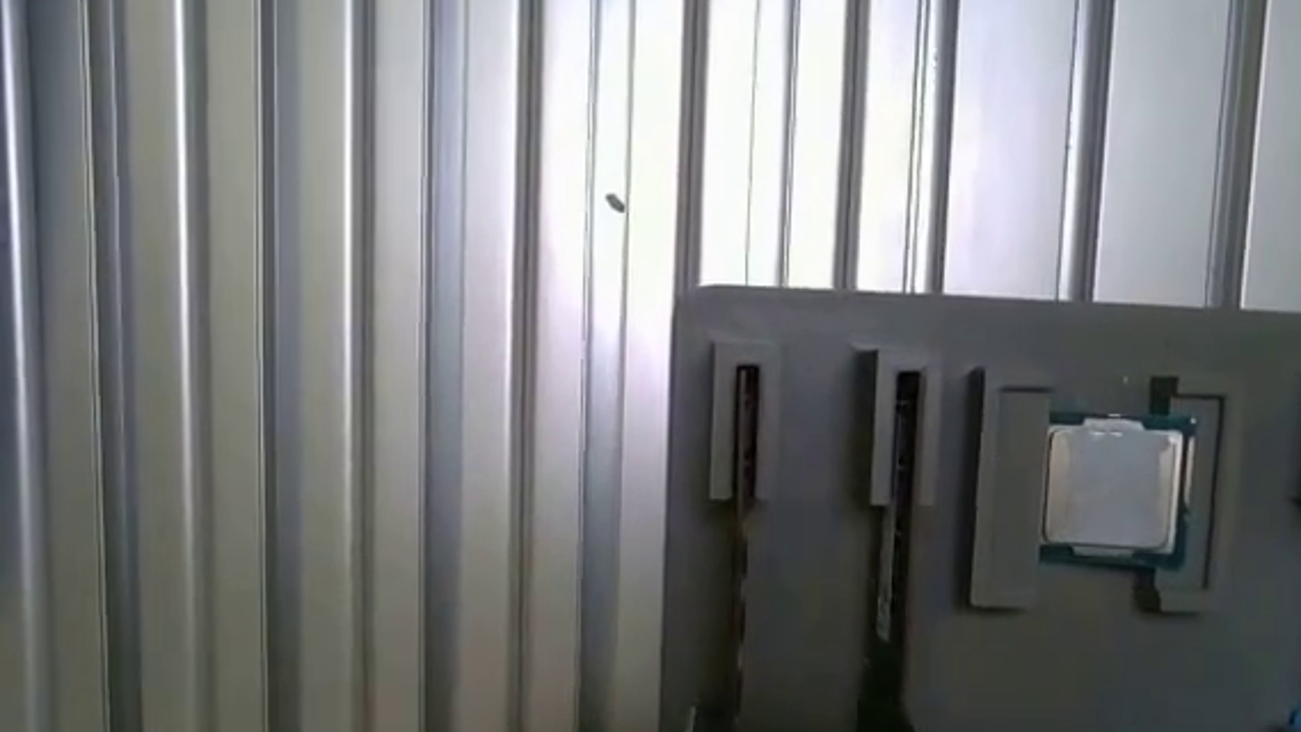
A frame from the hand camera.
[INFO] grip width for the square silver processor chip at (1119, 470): 3.2cm
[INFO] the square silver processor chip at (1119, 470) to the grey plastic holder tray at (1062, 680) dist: 5.6cm
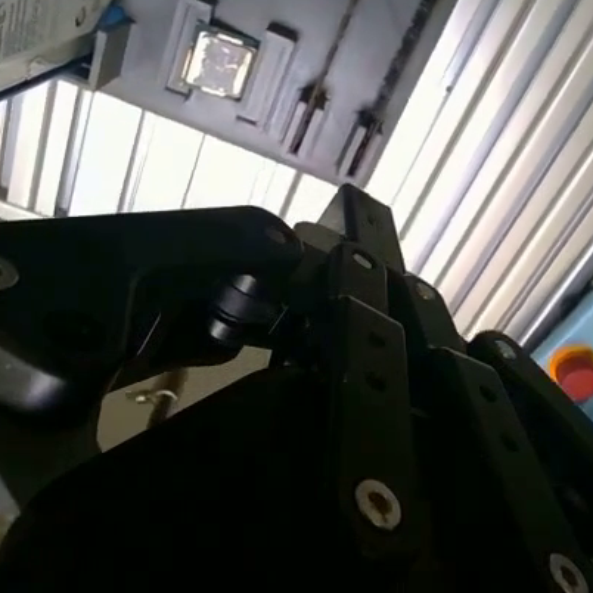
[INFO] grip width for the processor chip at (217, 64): 3.3cm
